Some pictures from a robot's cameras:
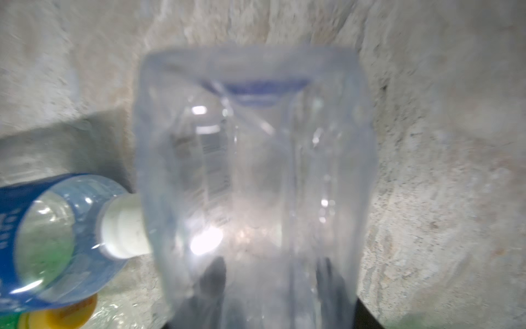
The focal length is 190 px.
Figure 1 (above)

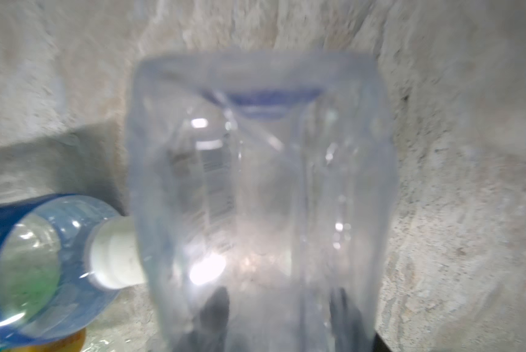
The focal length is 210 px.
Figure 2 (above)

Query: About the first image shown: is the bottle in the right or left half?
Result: Left.
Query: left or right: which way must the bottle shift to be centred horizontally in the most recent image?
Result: Right.
